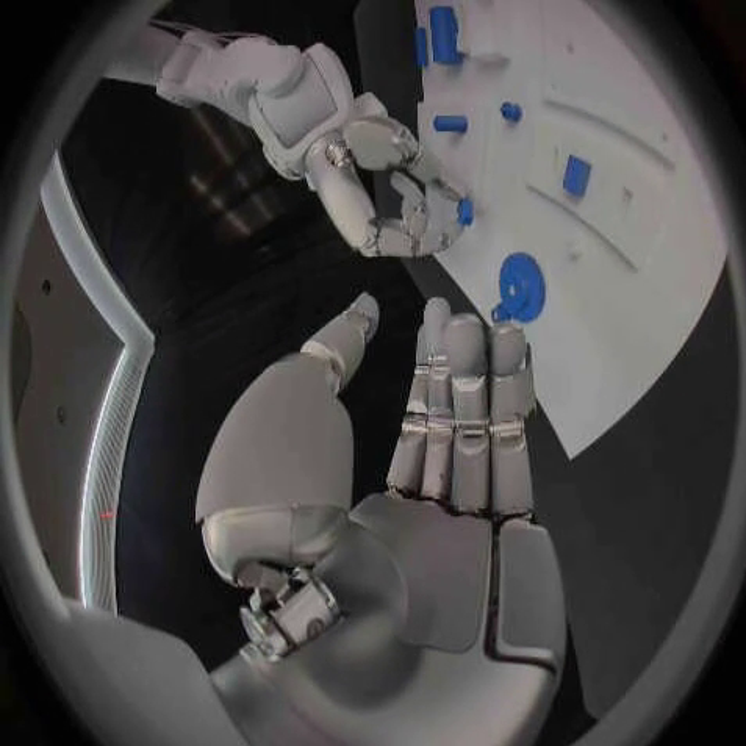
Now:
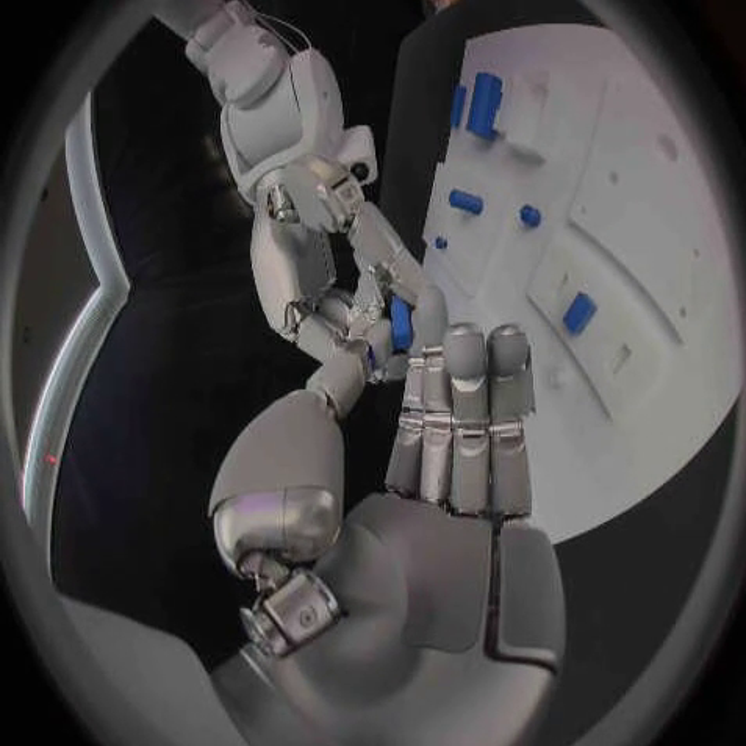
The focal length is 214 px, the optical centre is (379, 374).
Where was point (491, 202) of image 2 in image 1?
[474, 115]
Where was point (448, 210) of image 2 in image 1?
[437, 139]
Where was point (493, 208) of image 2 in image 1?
[477, 119]
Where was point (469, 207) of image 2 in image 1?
[456, 127]
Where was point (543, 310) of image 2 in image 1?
[544, 191]
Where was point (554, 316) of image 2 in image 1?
[556, 191]
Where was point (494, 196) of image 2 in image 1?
[475, 108]
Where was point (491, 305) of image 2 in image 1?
[498, 209]
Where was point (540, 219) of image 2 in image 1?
[520, 111]
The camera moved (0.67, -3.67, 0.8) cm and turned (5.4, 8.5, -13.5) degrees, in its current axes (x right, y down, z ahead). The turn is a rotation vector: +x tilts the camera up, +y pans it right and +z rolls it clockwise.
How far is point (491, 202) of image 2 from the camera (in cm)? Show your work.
Same point in image 1: (474, 115)
Lens distortion: too large to triangulate
Depth ≈ 18.2 cm
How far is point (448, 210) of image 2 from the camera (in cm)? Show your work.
Same point in image 1: (437, 139)
Lens distortion: too large to triangulate
Depth ≈ 25.6 cm
